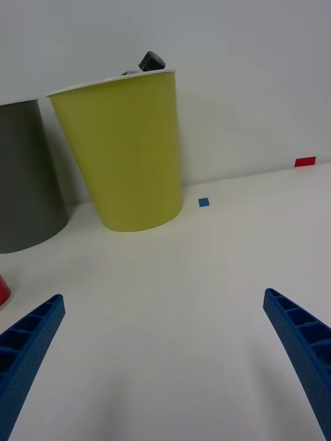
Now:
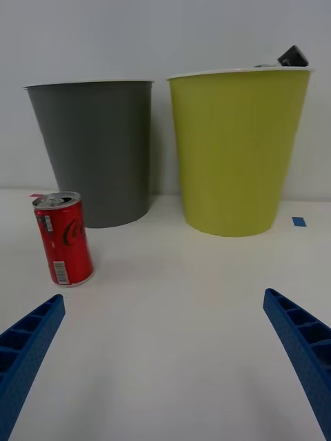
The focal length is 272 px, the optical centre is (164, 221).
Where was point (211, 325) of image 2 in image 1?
[123, 314]
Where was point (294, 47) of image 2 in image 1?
[148, 53]
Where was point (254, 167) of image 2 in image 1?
[146, 164]
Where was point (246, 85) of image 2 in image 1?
[114, 93]
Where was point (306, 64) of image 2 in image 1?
[163, 66]
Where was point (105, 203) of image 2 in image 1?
[17, 226]
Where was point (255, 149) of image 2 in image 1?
[141, 148]
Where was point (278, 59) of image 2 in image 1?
[139, 65]
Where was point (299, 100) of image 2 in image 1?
[169, 98]
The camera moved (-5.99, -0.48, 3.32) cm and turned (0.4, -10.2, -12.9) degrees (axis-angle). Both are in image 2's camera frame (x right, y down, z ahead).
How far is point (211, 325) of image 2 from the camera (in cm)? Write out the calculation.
Match in image 1: (123, 314)
Lens distortion: small
Corrected for the turn = (123, 314) rotated by (-0.4, 10.2, 12.9) degrees = (152, 309)
Disparity in x = 152 - 211 = -59 px
Pixels from centre = 152 - 164 = -12 px
Depth = (focal length * move right - pixels from centre * move ahead) / disparity = (272 * (-5.99) - (-12) * 3.32) / (-59) = (-1629.28 - (-39.84)) / (-59) = -1589.44 / (-59) = 26.9 cm
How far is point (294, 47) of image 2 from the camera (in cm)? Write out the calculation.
Match in image 1: (148, 53)
Lens distortion: small
Corrected for the turn = (148, 53) rotated by (-0.4, 10.2, 12.9) degrees = (235, 59)
Disparity in x = 235 - 294 = -59 px
Pixels from centre = 235 - 164 = 71 px
Depth = (focal length * move right - pixels from centre * move ahead) / disparity = (272 * (-5.99) - 71 * 3.32) / (-59) = (-1629.28 - 235.72) / (-59) = -1865 / (-59) = 31.6 cm
